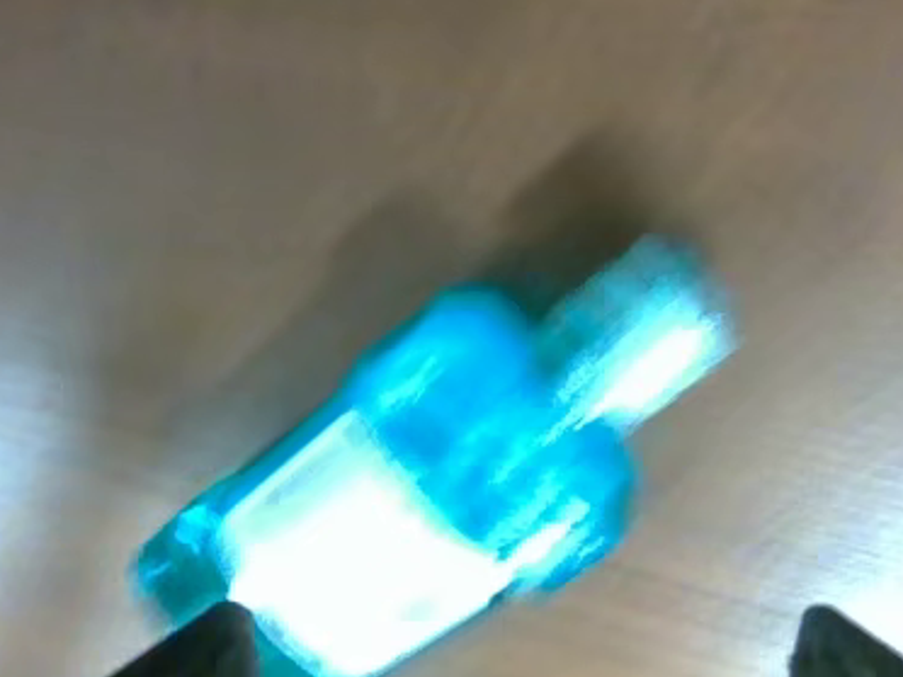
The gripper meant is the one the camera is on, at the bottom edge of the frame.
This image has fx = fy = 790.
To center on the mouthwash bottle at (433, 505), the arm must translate left.
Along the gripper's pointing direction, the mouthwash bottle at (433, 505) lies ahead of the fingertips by 3 inches.
